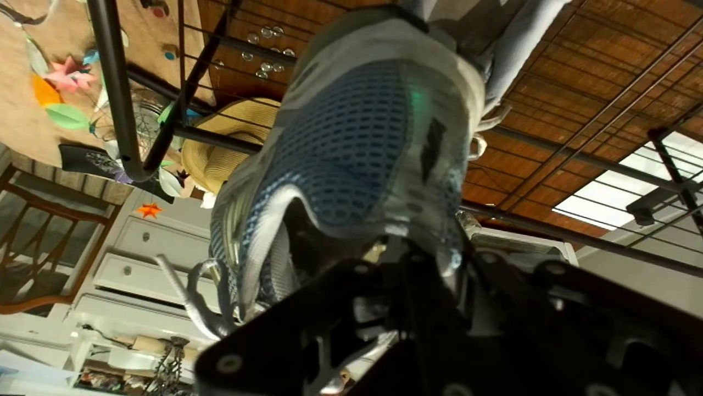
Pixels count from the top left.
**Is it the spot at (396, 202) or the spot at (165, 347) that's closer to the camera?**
spot at (396, 202)

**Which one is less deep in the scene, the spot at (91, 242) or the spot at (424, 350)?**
spot at (424, 350)

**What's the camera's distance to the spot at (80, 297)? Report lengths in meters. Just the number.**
1.65

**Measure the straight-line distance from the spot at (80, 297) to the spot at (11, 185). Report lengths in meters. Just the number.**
0.51

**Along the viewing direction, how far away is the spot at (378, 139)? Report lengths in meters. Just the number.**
0.14

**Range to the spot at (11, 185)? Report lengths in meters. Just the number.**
1.55

